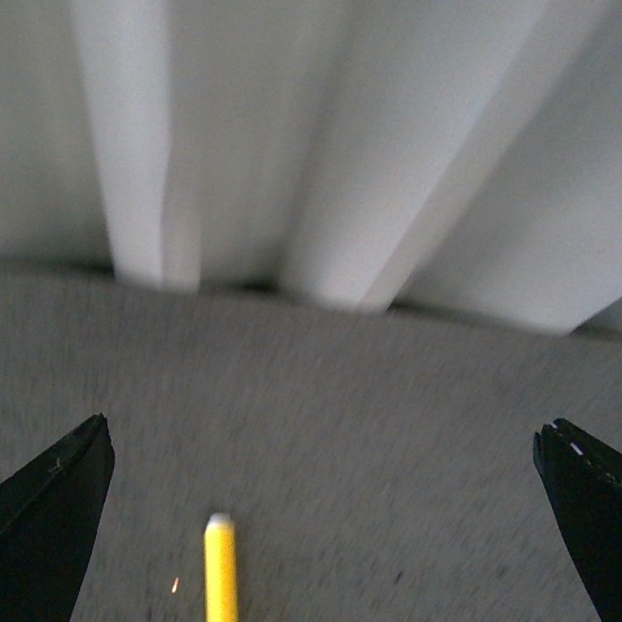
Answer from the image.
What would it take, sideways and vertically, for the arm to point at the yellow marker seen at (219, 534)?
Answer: Left 3.9cm, down 18.5cm.
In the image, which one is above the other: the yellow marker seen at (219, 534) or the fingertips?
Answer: The fingertips.
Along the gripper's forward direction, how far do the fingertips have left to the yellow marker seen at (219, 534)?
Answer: 11.6cm.
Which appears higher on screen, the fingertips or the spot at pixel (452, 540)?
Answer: The fingertips.
